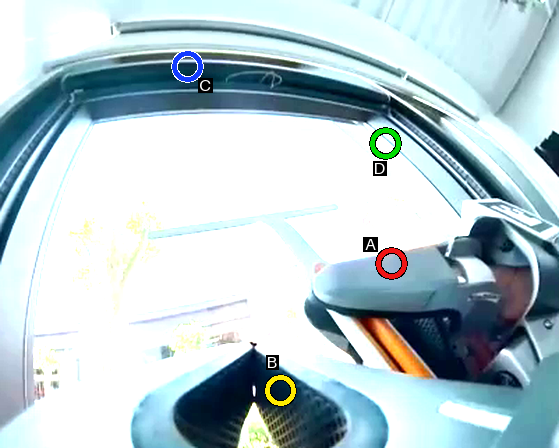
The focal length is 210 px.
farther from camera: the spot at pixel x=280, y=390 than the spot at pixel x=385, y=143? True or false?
False.
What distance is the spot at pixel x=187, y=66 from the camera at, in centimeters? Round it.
31 centimetres.
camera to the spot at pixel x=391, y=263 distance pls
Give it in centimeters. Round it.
10 centimetres.
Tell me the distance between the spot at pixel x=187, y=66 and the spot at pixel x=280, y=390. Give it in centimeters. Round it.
46 centimetres.
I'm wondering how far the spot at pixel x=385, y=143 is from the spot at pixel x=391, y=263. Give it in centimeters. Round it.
58 centimetres.
